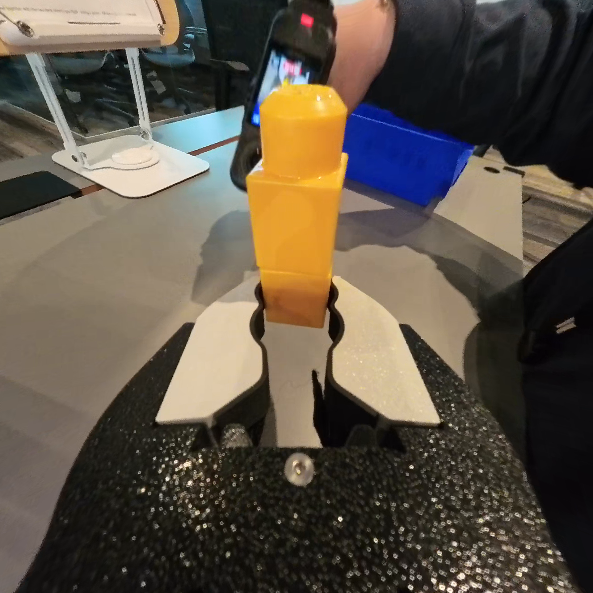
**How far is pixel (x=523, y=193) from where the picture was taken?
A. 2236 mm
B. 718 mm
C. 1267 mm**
A

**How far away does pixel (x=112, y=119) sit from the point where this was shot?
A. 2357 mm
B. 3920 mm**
A

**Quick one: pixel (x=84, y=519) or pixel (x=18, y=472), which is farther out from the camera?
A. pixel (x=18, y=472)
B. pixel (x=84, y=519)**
A

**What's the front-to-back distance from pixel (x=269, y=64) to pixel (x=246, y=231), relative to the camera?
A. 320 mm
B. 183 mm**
B

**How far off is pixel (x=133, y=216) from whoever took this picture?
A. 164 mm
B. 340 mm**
B

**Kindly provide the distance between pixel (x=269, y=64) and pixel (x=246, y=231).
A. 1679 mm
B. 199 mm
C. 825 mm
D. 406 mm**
B

